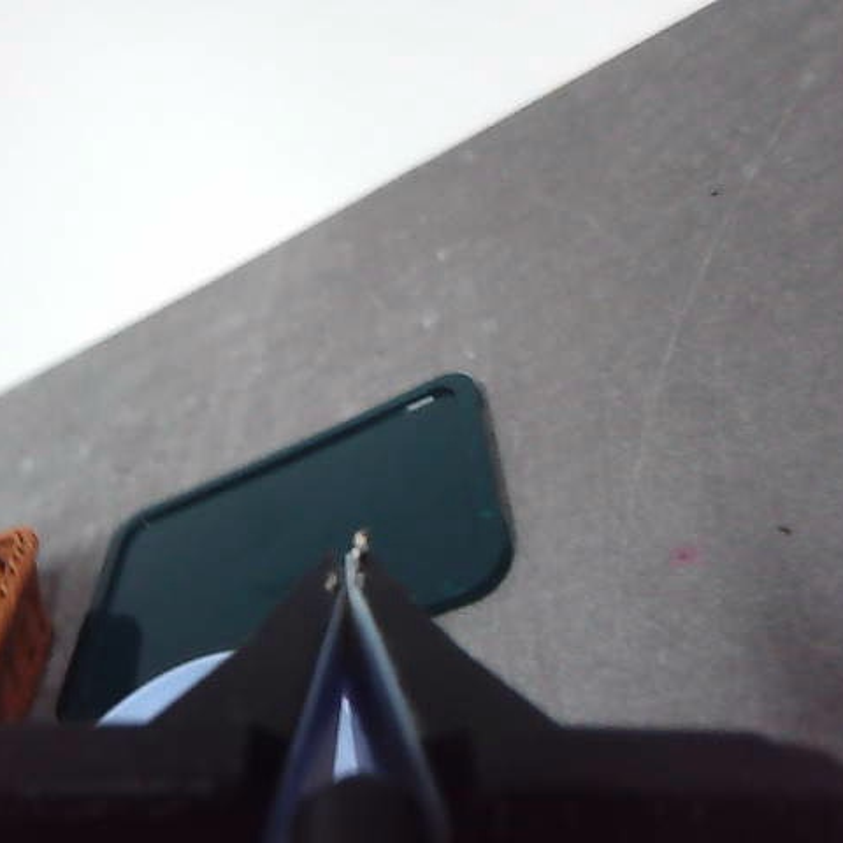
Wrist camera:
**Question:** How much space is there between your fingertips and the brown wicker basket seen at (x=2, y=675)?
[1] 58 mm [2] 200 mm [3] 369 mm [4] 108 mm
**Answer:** 3

